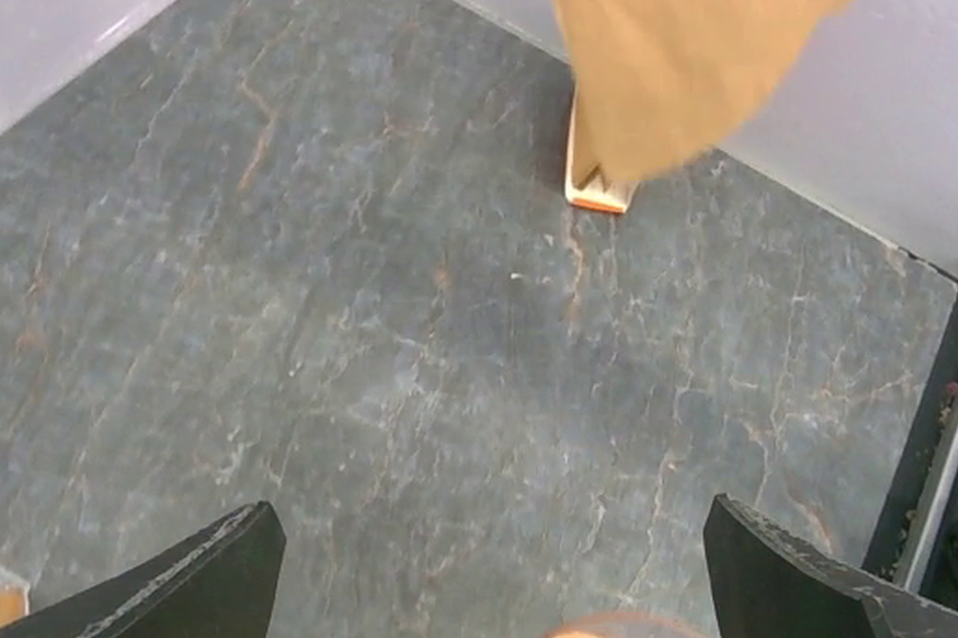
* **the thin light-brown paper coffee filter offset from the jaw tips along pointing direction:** 244 mm.
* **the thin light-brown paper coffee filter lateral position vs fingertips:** Right: 76 mm.
